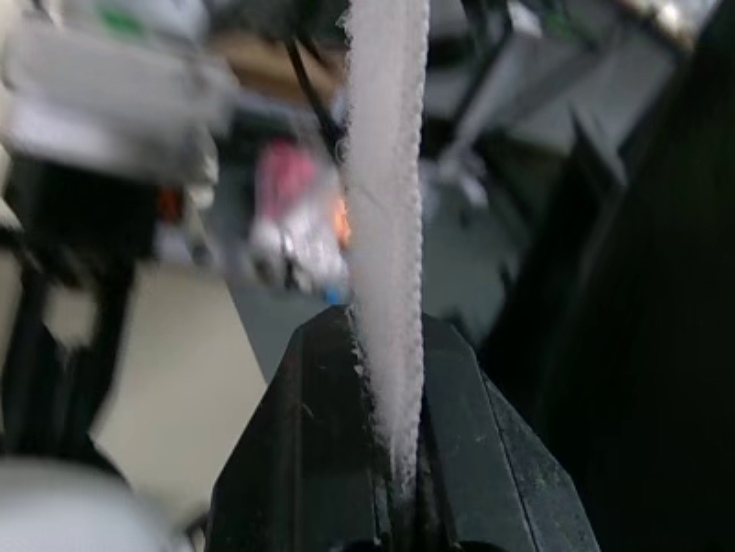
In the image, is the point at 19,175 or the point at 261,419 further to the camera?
the point at 19,175

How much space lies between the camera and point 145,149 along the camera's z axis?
0.16 m

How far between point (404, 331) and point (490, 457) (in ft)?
0.04

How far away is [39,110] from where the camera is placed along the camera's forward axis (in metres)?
0.15

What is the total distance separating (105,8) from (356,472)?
173 mm

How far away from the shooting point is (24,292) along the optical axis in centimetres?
18.3

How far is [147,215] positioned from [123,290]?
1.13 inches

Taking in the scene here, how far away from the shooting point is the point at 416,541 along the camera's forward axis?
0.06 meters

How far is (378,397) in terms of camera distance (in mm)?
66

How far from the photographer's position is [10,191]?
172mm

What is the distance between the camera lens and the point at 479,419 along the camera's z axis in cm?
6.7

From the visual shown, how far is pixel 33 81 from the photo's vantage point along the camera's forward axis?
148 mm

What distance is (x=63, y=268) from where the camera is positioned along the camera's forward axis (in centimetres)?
18.1

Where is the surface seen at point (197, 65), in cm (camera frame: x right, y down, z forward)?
(-3.8, -4.7, 15.9)

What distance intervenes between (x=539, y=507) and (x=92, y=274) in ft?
0.50

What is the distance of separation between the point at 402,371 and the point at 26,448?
0.15 metres

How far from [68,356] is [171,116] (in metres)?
0.08

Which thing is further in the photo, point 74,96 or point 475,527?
point 74,96

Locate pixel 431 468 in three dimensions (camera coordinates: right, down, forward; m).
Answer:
(0.005, 0.017, 0.063)

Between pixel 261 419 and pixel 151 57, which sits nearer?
pixel 261 419

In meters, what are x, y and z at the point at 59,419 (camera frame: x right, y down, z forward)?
(-0.082, 0.038, 0.184)
